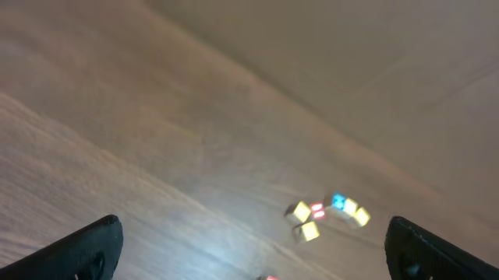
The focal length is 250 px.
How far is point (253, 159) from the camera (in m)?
0.558
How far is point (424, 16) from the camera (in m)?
0.446
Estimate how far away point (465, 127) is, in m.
0.575
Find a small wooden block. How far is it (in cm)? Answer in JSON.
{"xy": [306, 232], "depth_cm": 49.2}
